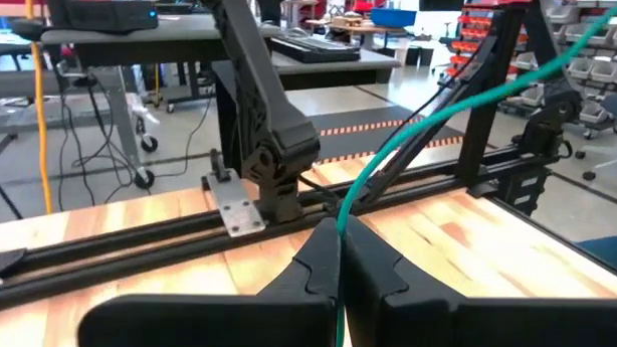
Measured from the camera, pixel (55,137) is 246 cm away.
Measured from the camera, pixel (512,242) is 47 cm away.
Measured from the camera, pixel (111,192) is 197 cm away.
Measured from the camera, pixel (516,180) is 65 cm away.
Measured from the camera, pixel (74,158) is 232 cm away.
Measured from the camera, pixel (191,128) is 293 cm away.
